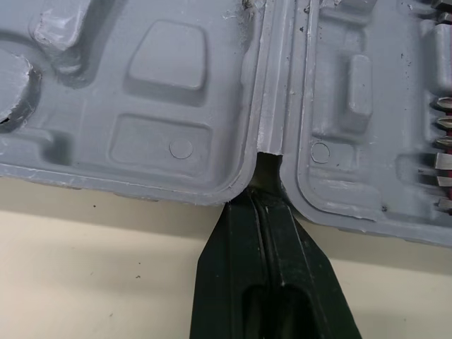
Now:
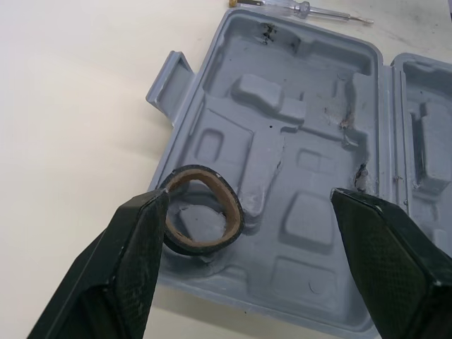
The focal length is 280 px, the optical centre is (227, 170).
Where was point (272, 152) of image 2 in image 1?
out of view
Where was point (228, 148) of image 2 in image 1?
out of view
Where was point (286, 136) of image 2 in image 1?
out of view
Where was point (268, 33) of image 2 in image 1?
out of view
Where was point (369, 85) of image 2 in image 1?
out of view
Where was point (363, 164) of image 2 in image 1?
out of view
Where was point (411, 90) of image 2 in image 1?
out of view
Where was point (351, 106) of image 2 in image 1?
out of view
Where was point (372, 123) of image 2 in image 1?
out of view
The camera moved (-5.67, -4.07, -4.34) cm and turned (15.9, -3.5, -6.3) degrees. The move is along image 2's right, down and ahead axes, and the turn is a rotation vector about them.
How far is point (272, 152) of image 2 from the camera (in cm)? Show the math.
In image 1: out of view, so can't triangulate
Depth: about 16.0 cm
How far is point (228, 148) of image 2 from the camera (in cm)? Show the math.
In image 1: out of view, so can't triangulate
Depth: about 16.7 cm
